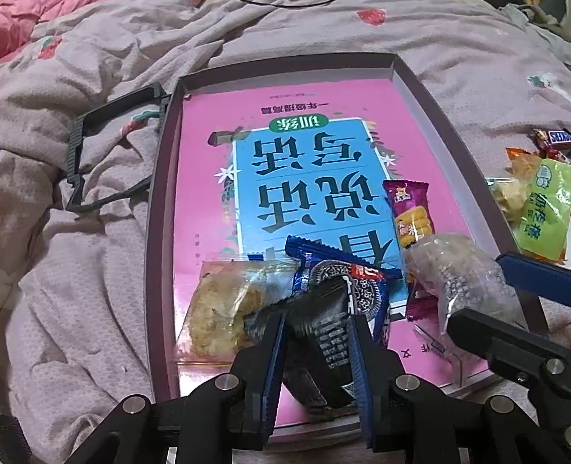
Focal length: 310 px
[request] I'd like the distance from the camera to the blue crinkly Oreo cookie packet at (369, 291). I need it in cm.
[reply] approximately 15.9 cm
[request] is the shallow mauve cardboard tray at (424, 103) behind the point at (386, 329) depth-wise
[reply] yes
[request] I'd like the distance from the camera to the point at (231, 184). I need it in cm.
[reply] approximately 22.9 cm
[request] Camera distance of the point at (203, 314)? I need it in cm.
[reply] approximately 15.0 cm
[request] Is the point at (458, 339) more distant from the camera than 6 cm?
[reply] yes
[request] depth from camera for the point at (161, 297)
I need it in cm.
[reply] approximately 17.7 cm
